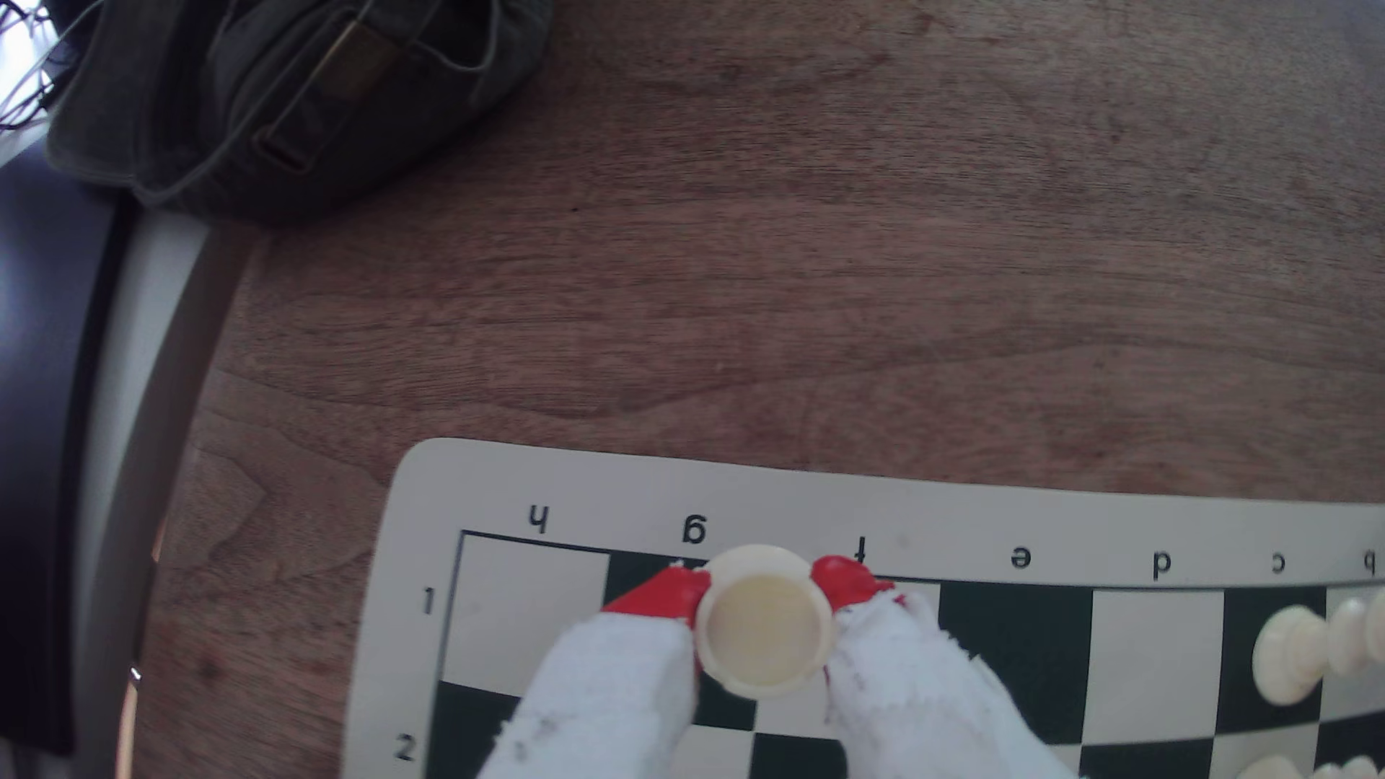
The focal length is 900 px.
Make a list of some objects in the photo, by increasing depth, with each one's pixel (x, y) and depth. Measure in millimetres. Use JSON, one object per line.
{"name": "chess board mat", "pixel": [1123, 630], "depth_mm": 183}
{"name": "dark green bag", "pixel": [267, 112], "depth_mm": 199}

